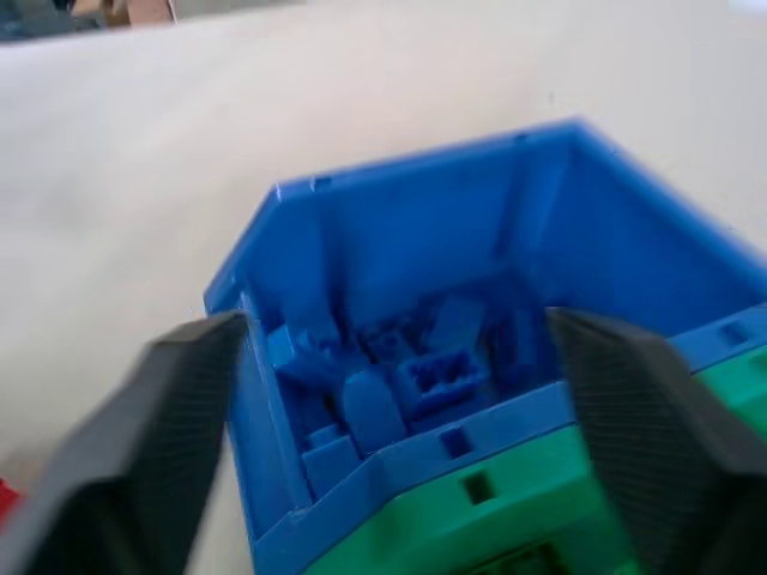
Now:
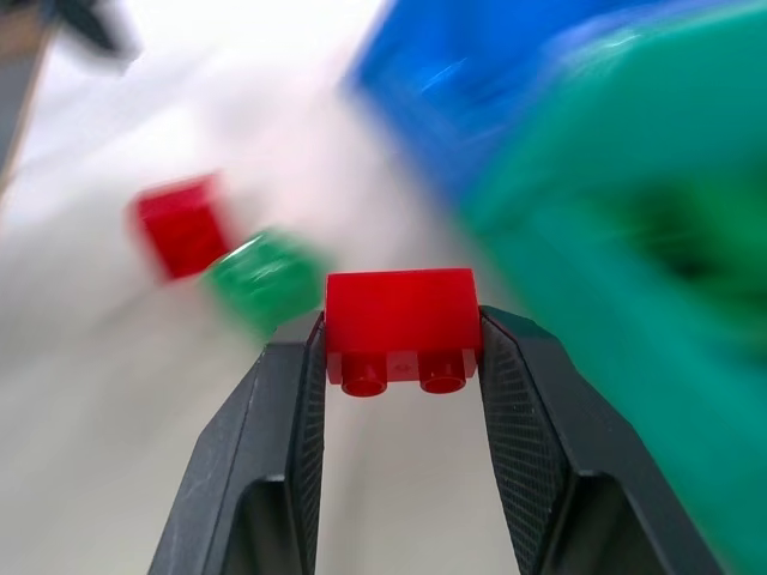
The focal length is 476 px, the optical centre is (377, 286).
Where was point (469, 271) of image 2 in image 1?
moved
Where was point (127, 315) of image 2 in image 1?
out of view
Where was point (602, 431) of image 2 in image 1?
on the gripper
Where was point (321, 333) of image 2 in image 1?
on the gripper
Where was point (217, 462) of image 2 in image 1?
on the gripper
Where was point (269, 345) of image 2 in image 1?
on the gripper
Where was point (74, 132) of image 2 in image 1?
out of view
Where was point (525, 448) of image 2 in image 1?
on the gripper
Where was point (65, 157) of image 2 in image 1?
out of view
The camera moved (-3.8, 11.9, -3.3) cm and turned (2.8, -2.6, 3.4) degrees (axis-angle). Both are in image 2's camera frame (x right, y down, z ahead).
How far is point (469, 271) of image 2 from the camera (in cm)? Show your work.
Match in image 1: it moved, so can't triangulate
Depth by eye ≈ 9.7 cm
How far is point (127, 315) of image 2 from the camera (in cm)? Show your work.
Match in image 1: out of view, so can't triangulate
Depth by eye ≈ 19.1 cm
